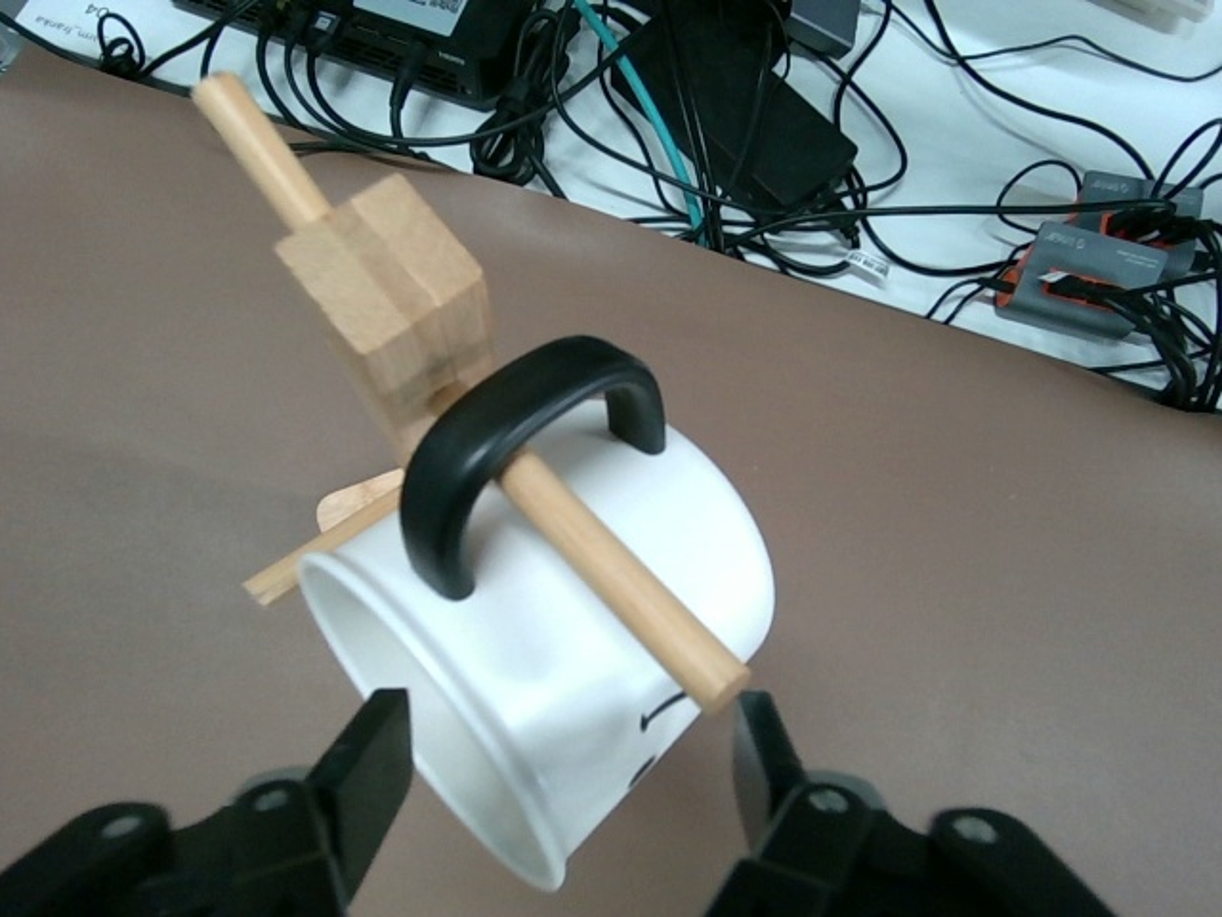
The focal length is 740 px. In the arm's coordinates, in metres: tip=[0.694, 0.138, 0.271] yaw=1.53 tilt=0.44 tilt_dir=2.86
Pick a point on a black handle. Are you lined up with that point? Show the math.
Black handle: pixel (489, 419)
Where the gripper would land: (570, 746)
Error right in the picture ≈ -0.017 m
Error up in the picture ≈ 0.056 m
Picture right, in the arm's axes = (cos(yaw), sin(yaw)) = (cos(1.53), sin(1.53)) = (0.041, 0.999)
Picture up, in the arm's axes = (-sin(yaw), cos(yaw)) = (-0.999, 0.041)
Move = error right × picture right + error up × picture up = -0.017 × (0.041, 0.999) + 0.056 × (-0.999, 0.041) = (-0.057, -0.015) m
Goal = tip + move = (0.694, 0.138) + (-0.057, -0.015) = (0.637, 0.123) m
Distance to move = √((-0.057)² + (-0.015)²) = 0.059 m
Lined up (within 0.02 m)? 0.059 ≥ 0.02, so no
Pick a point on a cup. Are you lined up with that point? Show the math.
Cup: pixel (575, 690)
Where the gripper would land: (570, 746)
Error right in the picture ≈ 0.000 m
Error up in the picture ≈ 0.011 m
Picture right, in the arm's axes = (cos(yaw), sin(yaw)) = (cos(1.53), sin(1.53)) = (0.041, 0.999)
Picture up, in the arm's axes = (-sin(yaw), cos(yaw)) = (-0.999, 0.041)
Move = error right × picture right + error up × picture up = 0.000 × (0.041, 0.999) + 0.011 × (-0.999, 0.041) = (-0.011, 0.000) m
Goal = tip + move = (0.694, 0.138) + (-0.011, 0.000) = (0.683, 0.138) m
Distance to move = √((-0.011)² + 0.000²) = 0.011 m
Lined up (within 0.02 m)? 0.011 < 0.02, so yes
